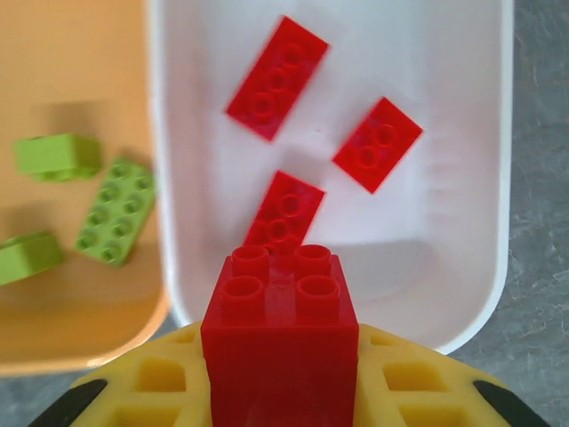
Input: When you look at this photo, can you tell me which of the two, pixel x=78, y=252 or the held red brick @ x=280, y=329, is positioned farther away from the camera that took it?
Output: pixel x=78, y=252
Input: Which one is farther, camera-wise: pixel x=273, y=134 or pixel x=508, y=374?
Output: pixel x=508, y=374
Input: Where along the depth axis is pixel x=396, y=264, counting from the camera? Measure in cm.
Output: about 22.6 cm
Input: What is the depth value of pixel x=486, y=106? Measure in cm.
Output: about 17.6 cm
Input: Tell me the distance between the camera and pixel x=43, y=302. Measure in cm.
Output: about 22.2 cm
Input: So is pixel x=29, y=76 further from the camera than 50 cm, would you say? Return a boolean.
Output: false
